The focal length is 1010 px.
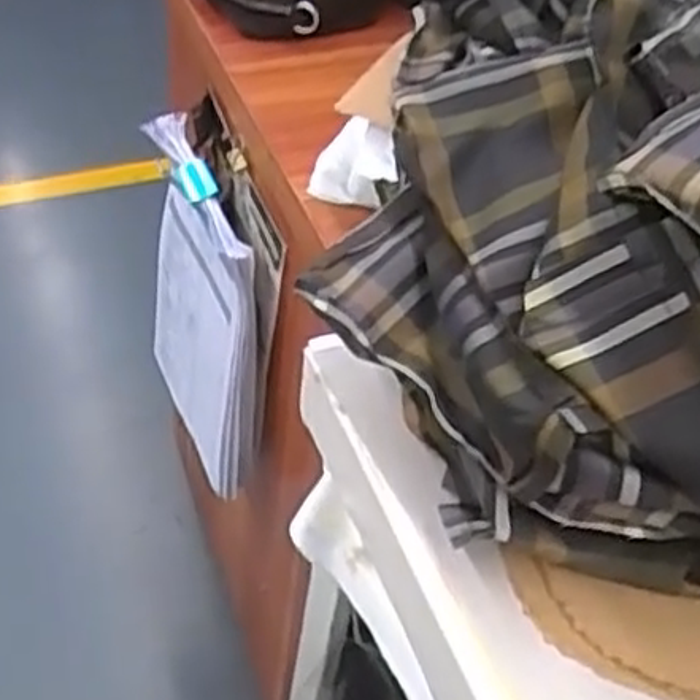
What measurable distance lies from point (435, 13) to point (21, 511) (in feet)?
3.52

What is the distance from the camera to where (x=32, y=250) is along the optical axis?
1679mm

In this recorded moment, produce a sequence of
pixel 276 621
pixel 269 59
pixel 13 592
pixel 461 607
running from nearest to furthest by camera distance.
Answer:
pixel 461 607
pixel 269 59
pixel 276 621
pixel 13 592

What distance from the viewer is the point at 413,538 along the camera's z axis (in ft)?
1.61

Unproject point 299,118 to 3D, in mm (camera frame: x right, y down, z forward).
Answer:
(-37, -165, 714)

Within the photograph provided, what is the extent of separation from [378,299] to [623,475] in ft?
0.43

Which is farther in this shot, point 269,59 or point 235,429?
point 235,429

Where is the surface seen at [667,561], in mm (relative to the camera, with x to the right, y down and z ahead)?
(129, 87, 453)

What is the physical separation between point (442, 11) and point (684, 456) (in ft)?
1.12

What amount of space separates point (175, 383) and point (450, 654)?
599mm

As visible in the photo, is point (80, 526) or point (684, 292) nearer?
point (684, 292)

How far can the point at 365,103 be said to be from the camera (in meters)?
0.61

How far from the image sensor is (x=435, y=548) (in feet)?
1.60

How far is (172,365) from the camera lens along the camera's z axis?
1.02m

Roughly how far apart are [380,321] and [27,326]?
1194mm

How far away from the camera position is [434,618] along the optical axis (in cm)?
47.8

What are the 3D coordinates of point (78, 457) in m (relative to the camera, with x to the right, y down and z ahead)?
(-0.394, 0.157, 1.441)

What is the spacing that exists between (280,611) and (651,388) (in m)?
0.75

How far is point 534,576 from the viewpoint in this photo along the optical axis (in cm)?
47.1

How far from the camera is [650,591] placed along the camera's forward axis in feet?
1.52

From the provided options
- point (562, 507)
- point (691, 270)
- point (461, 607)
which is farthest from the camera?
point (461, 607)

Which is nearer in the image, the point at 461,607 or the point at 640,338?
the point at 640,338

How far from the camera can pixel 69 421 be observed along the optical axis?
1.45 metres
